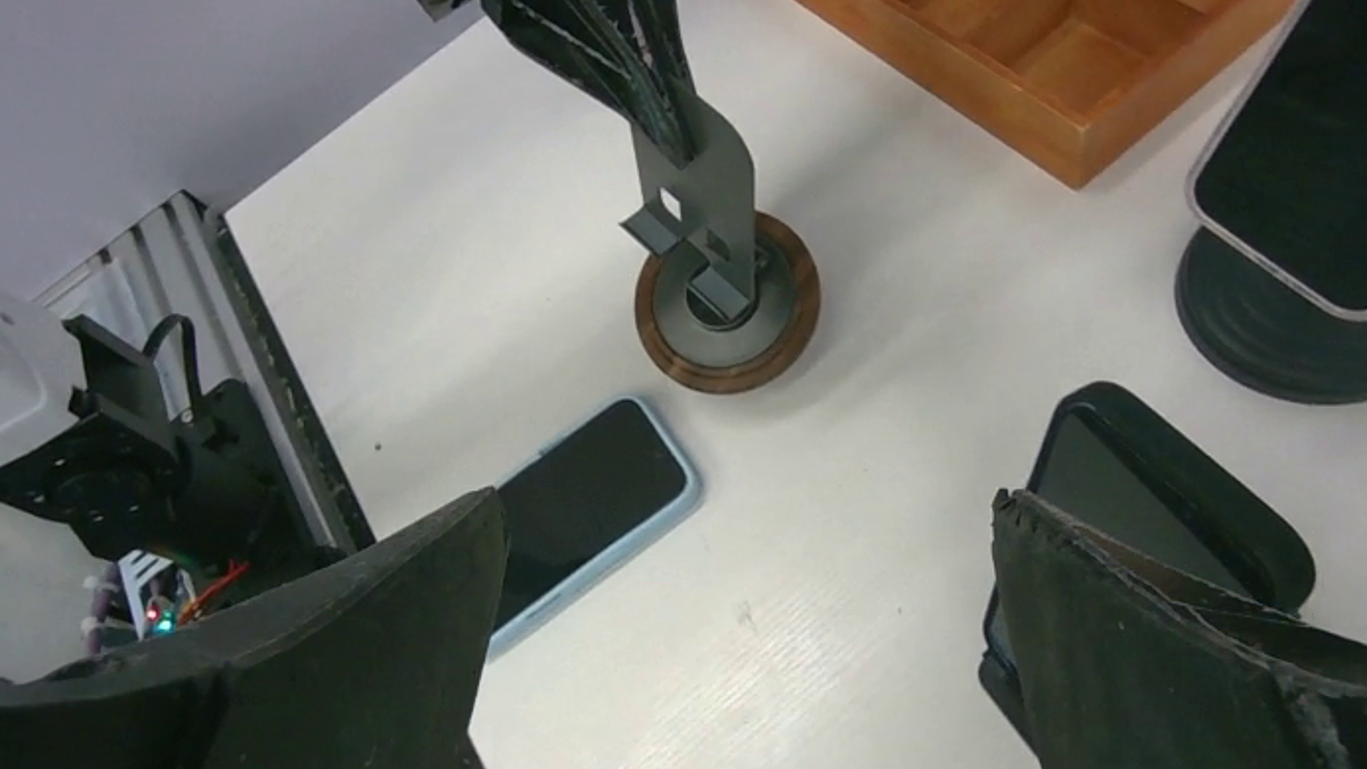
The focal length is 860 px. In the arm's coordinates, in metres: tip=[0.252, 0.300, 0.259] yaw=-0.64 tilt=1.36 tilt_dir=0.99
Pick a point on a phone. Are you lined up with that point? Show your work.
Phone: at (604, 491)
Going straight down, the gripper lands at: (899, 703)
Gap right in the image ≈ -0.140 m
Gap up in the image ≈ 0.105 m
Image right, in the arm's axes = (cos(yaw), sin(yaw)) = (cos(-0.64), sin(-0.64)) = (0.802, -0.597)
Image up, in the arm's axes = (-sin(yaw), cos(yaw)) = (0.597, 0.802)
Move = gap right * image right + gap up * image up = -0.140 * (0.802, -0.597) + 0.105 * (0.597, 0.802) = (-0.050, 0.168) m
Goal = tip + move = (0.252, 0.300) + (-0.050, 0.168) = (0.202, 0.468) m
Length of the move = sqrt((-0.050)^2 + 0.168^2) = 0.175 m
Lined up (within 0.02 m)? 0.175 >= 0.02, so no
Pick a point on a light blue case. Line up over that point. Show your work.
Light blue case: at (681, 507)
Going straight down, the gripper lands at: (899, 703)
Gap right in the image ≈ -0.099 m
Gap up in the image ≈ 0.095 m
Image right, in the arm's axes = (cos(yaw), sin(yaw)) = (cos(-0.64), sin(-0.64)) = (0.802, -0.597)
Image up, in the arm's axes = (-sin(yaw), cos(yaw)) = (0.597, 0.802)
Move = gap right * image right + gap up * image up = -0.099 * (0.802, -0.597) + 0.095 * (0.597, 0.802) = (-0.023, 0.135) m
Goal = tip + move = (0.252, 0.300) + (-0.023, 0.135) = (0.229, 0.435) m
Length of the move = sqrt((-0.023)^2 + 0.135^2) = 0.137 m
Lined up before the move (within 0.02 m)? 0.137 >= 0.02, so no
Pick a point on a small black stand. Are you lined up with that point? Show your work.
Small black stand: at (1308, 357)
Going straight down, the gripper lands at: (899, 703)
Gap right in the image ≈ 0.187 m
Gap up in the image ≈ 0.133 m
Image right, in the arm's axes = (cos(yaw), sin(yaw)) = (cos(-0.64), sin(-0.64)) = (0.802, -0.597)
Image up, in the arm's axes = (-sin(yaw), cos(yaw)) = (0.597, 0.802)
Move = gap right * image right + gap up * image up = 0.187 * (0.802, -0.597) + 0.133 * (0.597, 0.802) = (0.229, -0.005) m
Goal = tip + move = (0.252, 0.300) + (0.229, -0.005) = (0.481, 0.295) m
Length of the move = sqrt(0.229^2 + (-0.005)^2) = 0.229 m
Lined up (within 0.02 m)? 0.229 >= 0.02, so no
